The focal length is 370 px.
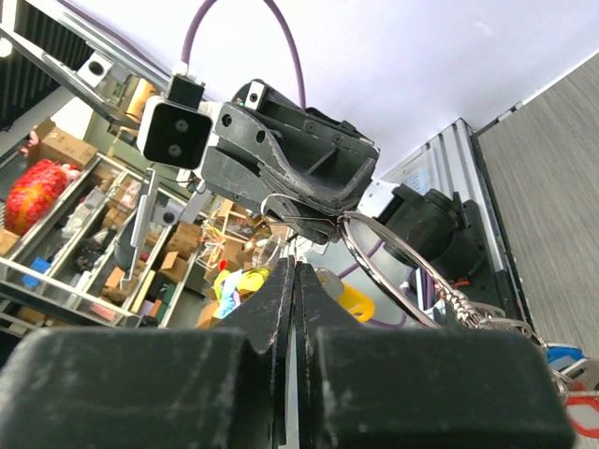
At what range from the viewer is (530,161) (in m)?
0.486

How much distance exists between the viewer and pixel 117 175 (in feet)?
12.278

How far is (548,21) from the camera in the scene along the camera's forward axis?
0.537m

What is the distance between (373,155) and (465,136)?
495mm

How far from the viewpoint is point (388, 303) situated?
0.566m

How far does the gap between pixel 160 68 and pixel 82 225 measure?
3.215m

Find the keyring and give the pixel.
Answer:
[393, 271]

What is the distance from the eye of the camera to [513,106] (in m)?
0.601

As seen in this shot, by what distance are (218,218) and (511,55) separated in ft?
10.876

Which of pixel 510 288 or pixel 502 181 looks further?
pixel 502 181

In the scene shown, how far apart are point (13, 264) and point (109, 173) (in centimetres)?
121.3

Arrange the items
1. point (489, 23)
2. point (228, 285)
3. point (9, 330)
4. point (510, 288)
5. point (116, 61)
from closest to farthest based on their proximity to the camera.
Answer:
1. point (510, 288)
2. point (489, 23)
3. point (116, 61)
4. point (228, 285)
5. point (9, 330)

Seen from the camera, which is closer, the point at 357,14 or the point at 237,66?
the point at 357,14

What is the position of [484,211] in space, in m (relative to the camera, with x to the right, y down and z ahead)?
(0.253, -0.017, 0.503)

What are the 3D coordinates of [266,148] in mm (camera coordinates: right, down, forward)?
(-19, -41, 197)

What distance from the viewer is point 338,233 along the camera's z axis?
0.503 ft

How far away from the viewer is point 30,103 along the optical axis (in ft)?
11.673

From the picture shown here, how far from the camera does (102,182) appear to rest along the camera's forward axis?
12.055 feet
